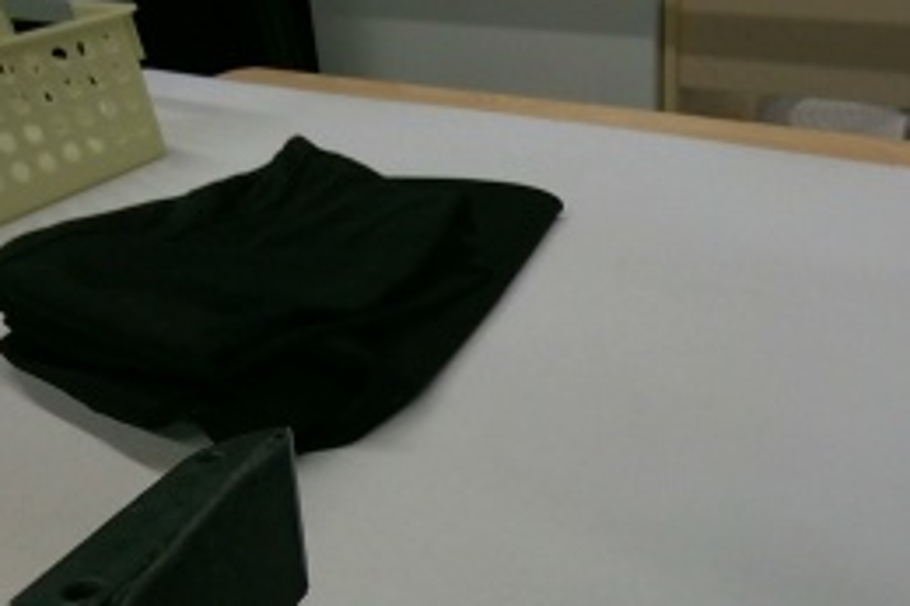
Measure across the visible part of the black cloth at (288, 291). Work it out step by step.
Physical span ≈ 17.2 cm
Edges: (0, 248), (481, 321)
Span in the image = √((481 - 0)² + (321 - 248)²) = 487 px
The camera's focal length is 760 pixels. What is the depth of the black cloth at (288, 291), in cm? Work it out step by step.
Depth = focal length · physical span / span in the image = 760 · 17.2 / 487 = 26.8 cm
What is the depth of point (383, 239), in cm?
29.7
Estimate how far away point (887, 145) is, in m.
0.461
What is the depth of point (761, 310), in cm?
28.8
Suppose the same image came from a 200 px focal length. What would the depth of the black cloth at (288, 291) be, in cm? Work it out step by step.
Depth = focal length · physical span / span in the image = 200 · 17.2 / 487 = 7.1 cm
